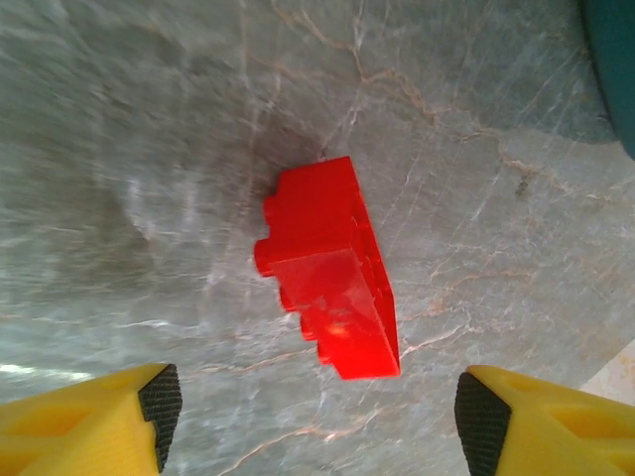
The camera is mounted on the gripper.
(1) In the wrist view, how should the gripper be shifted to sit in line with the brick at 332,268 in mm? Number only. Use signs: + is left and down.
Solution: (-3, -29)
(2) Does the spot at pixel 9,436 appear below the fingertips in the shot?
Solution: yes
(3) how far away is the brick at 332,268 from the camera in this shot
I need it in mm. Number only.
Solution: 85
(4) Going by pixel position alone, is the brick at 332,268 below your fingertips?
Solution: no
